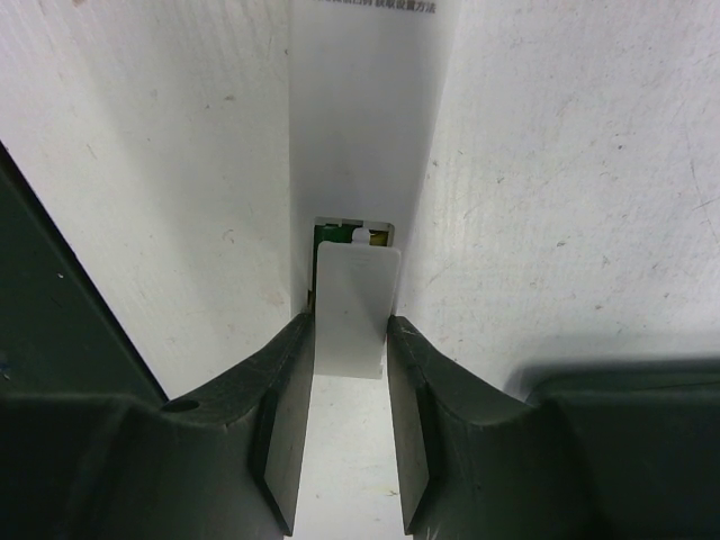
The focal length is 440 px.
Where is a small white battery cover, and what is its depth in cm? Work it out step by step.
Position in the image: (358, 293)
Opposite edges: (315, 307), (391, 312)
Size in the image = √((391 - 315)² + (312 - 307)²) = 76 px
Real size ≈ 2.4 cm
Depth = focal length × real size / size in the image = 440 × 2.4 / 76 = 13.9 cm
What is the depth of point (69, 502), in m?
0.029
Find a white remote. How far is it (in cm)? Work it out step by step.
Position in the image: (366, 113)
Opposite edges: (289, 156), (427, 157)
Size in the image = √((427 - 289)² + (157 - 156)²) = 138 px
Real size ≈ 3.4 cm
Depth = focal length × real size / size in the image = 440 × 3.4 / 138 = 10.8 cm
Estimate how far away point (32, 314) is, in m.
0.179
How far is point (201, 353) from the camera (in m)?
0.195
